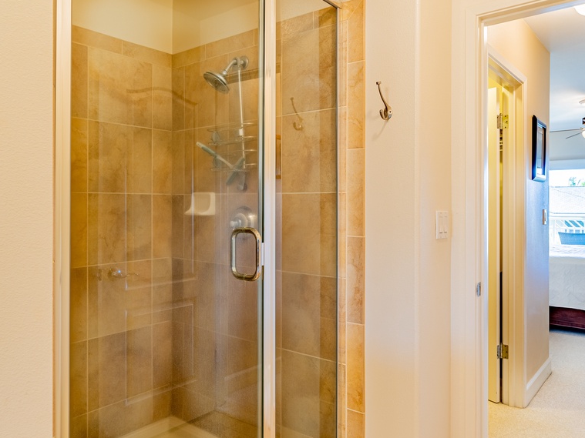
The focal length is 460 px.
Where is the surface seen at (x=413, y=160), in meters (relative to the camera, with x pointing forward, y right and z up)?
(1.76, 0.47, 0.23)

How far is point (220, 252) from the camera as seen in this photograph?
1.67 metres

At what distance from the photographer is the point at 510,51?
2.90m

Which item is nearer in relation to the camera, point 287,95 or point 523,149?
point 287,95

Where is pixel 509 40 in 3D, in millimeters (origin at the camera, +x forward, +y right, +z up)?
(2886, 1376, 1131)

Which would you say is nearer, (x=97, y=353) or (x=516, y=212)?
(x=97, y=353)

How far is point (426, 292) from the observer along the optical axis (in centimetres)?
182

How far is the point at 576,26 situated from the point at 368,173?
2517mm

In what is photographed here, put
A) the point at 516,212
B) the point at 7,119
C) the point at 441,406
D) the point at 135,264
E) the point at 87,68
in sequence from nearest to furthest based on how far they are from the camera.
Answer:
the point at 7,119 → the point at 87,68 → the point at 135,264 → the point at 441,406 → the point at 516,212

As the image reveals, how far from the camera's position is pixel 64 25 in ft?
3.76

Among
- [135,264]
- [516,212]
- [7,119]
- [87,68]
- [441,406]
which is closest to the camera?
[7,119]

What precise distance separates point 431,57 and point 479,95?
0.29 meters

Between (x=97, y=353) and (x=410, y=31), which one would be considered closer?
(x=97, y=353)

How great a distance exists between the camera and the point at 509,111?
10.1ft

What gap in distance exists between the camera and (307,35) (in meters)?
1.87

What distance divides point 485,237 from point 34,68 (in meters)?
1.79

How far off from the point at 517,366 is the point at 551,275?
2.21m

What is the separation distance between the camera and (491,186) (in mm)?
3025

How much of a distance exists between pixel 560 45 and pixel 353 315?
124 inches

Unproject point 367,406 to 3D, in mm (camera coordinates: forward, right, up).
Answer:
(1899, 313, -785)

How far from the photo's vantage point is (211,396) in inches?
66.4

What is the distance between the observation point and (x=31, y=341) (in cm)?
94

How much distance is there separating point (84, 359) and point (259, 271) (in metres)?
0.63
